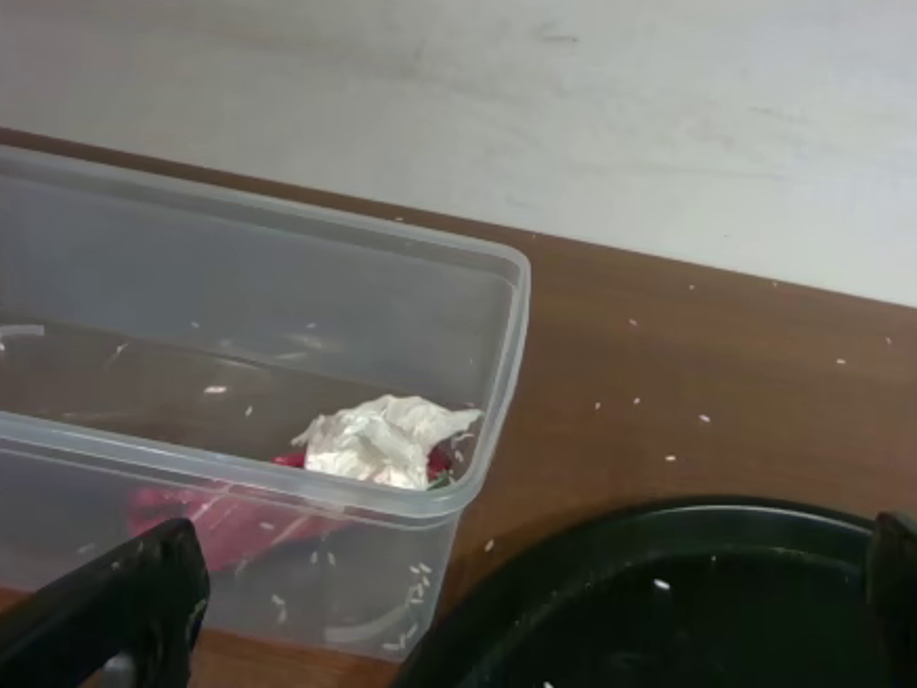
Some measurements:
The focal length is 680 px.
I need the distance between the fingertips and the tub at (183, 332). In cm, please.
Answer: roughly 36 centimeters
